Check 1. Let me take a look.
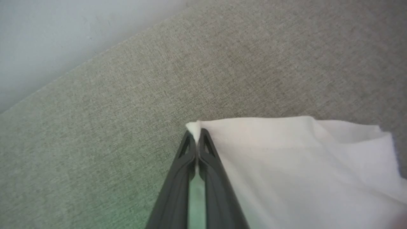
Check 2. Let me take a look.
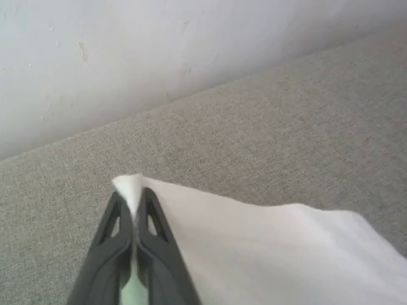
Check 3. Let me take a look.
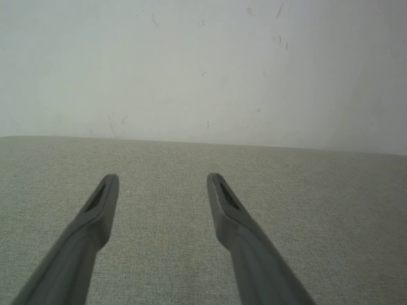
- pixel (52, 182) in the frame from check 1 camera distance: 104 mm.
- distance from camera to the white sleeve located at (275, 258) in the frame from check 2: 167 mm.
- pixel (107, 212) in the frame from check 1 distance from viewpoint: 96 mm.
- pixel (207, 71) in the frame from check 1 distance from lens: 121 mm.
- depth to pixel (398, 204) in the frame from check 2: 205 mm.
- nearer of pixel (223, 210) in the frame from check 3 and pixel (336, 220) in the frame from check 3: Pixel (223, 210) in the frame from check 3.
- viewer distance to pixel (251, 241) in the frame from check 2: 169 mm.
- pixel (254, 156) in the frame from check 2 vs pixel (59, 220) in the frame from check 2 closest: Pixel (59, 220) in the frame from check 2.
